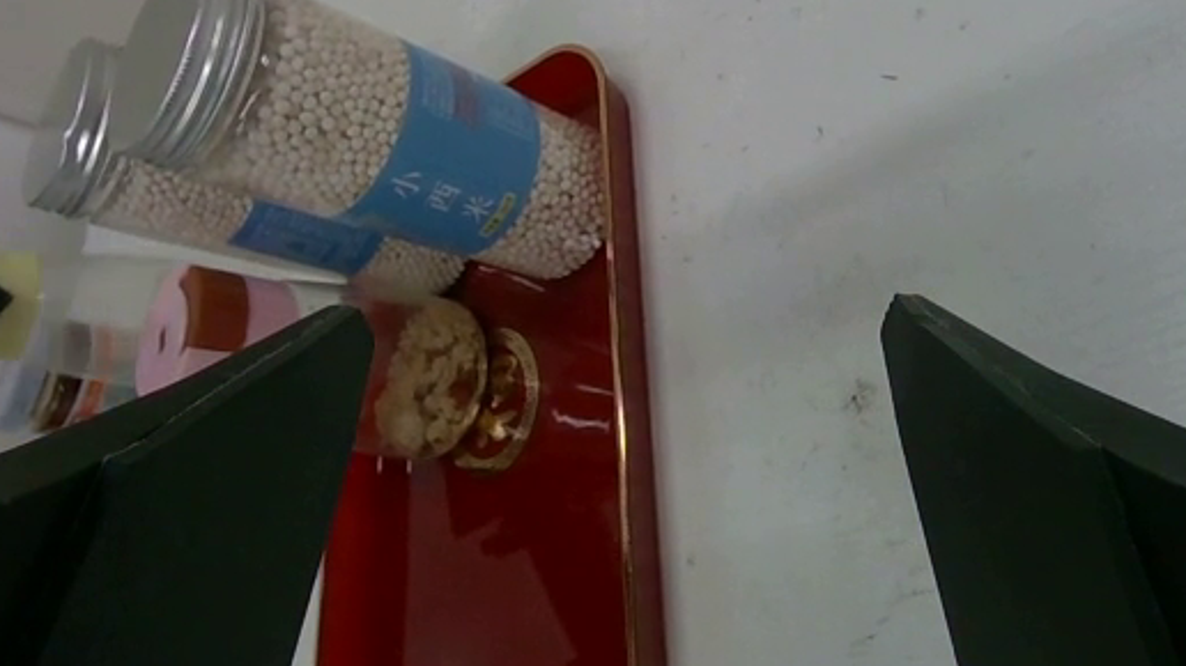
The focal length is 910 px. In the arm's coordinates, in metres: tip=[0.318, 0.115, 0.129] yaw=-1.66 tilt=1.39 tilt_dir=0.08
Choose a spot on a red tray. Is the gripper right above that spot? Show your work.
Red tray: at (490, 614)
Going straight down, the gripper lands at: (942, 420)
Error right in the picture ≈ -0.172 m
Error up in the picture ≈ -0.038 m
Picture right, in the arm's axes = (cos(yaw), sin(yaw)) = (cos(-1.66), sin(-1.66)) = (-0.089, -0.996)
Picture up, in the arm's axes = (-sin(yaw), cos(yaw)) = (0.996, -0.089)
Move = error right · picture right + error up · picture up = -0.172 · (-0.089, -0.996) + (-0.038) · (0.996, -0.089) = (-0.023, 0.175) m
New position = tip + move = (0.318, 0.115) + (-0.023, 0.175) = (0.295, 0.290) m
Distance to move = √((-0.023)² + 0.175²) = 0.177 m
Lined up (within 0.02 m)? 0.177 ≥ 0.02, so no
